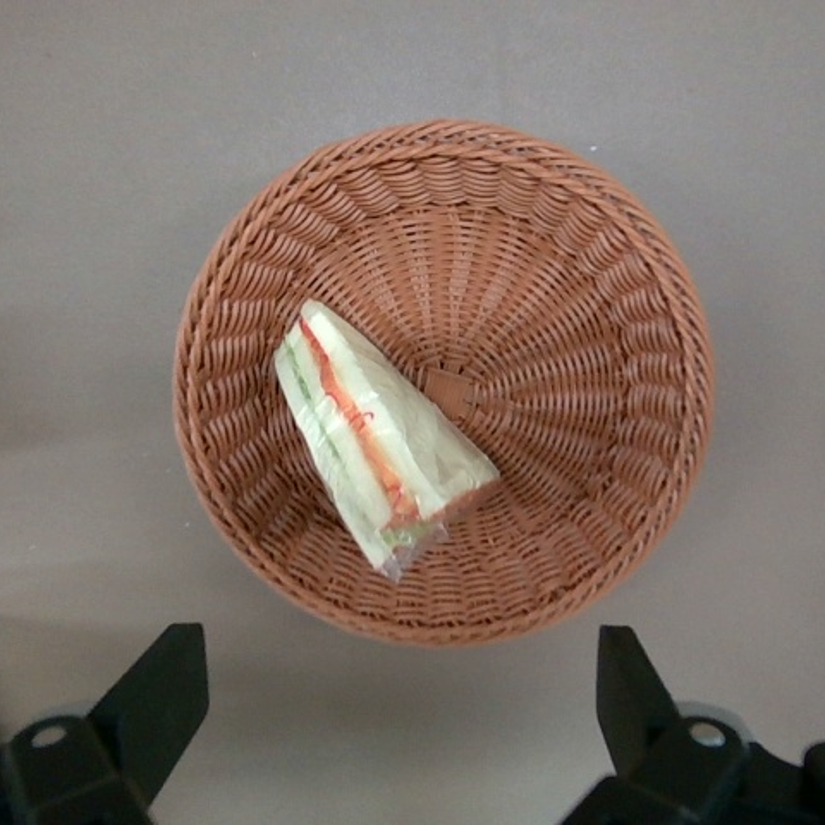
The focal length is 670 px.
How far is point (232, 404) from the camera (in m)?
0.385
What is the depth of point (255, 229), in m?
0.333
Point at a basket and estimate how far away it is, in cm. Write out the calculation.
Location: (514, 282)
Edges: (176, 383), (710, 383)
Size in pixels = 710 − 176 = 534 px
True size ≈ 28.8 cm
Depth = focal length × true size ÷ size in pixels = 670 × 28.8 ÷ 534 = 36.1 cm
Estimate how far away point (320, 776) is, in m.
0.495
